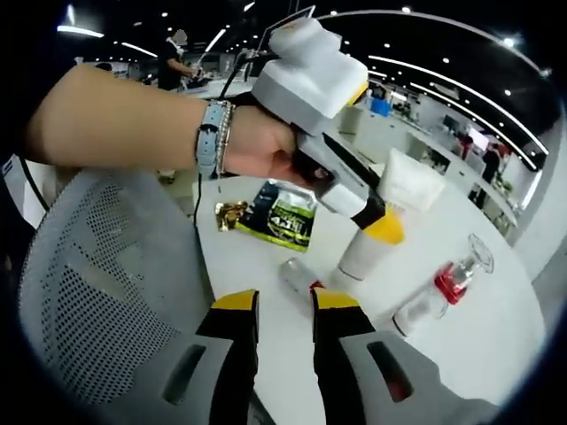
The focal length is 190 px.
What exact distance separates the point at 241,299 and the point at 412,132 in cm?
284.9

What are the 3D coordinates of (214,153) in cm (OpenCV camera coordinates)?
(-5.7, -4.5, 14.0)

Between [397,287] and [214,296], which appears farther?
[397,287]

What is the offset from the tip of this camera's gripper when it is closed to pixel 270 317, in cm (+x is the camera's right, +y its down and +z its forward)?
(-2.8, 7.1, 6.5)

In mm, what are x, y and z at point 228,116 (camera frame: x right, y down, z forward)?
(-45, -74, 130)

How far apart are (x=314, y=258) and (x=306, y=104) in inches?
8.58

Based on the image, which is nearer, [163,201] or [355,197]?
[355,197]

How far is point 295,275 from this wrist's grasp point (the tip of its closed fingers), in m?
0.09

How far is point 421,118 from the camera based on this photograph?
3.50 metres

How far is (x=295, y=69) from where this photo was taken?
96 mm

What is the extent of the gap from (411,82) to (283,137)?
580.9cm

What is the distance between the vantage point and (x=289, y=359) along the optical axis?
0.508 feet

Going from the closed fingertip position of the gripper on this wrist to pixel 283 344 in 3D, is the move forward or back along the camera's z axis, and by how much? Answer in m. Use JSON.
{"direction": "forward", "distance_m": 0.040}

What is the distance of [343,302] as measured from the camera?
0.09 m

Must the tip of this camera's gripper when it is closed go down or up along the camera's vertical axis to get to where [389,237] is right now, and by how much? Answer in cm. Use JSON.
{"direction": "up", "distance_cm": 3.1}

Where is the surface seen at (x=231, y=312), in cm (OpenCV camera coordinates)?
(-2.6, 5.1, 7.9)

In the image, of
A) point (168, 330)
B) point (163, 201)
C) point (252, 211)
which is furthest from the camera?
point (252, 211)

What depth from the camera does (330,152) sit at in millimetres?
128

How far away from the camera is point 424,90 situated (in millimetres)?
3160

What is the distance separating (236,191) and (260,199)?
57 mm

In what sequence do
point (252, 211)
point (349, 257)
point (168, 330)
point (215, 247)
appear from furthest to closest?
point (252, 211) > point (215, 247) > point (349, 257) > point (168, 330)

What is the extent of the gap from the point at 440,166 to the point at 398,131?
4.552 ft

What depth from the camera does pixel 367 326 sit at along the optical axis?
66 mm

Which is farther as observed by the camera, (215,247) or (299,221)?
(299,221)

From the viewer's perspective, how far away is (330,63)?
89mm

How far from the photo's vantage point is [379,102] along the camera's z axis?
7.393ft

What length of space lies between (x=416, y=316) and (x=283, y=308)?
151mm
